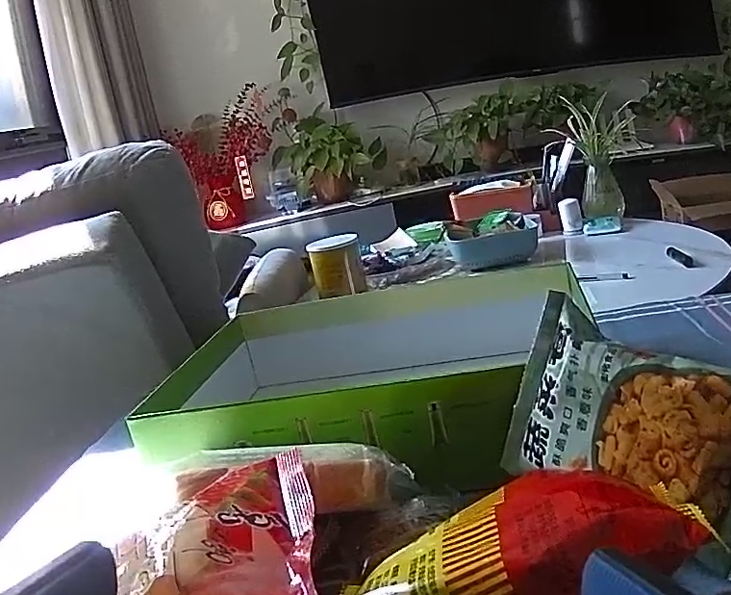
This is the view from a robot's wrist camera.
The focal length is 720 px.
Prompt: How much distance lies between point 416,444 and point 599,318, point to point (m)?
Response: 0.28

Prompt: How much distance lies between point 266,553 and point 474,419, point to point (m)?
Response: 0.15

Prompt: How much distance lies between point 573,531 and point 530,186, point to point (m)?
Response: 1.30

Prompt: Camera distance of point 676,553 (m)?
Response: 0.17

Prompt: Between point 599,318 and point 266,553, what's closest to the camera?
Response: point 266,553

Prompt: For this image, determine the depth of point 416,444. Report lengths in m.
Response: 0.36

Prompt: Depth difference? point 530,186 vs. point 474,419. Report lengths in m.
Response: 1.08

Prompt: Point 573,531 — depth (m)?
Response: 0.19

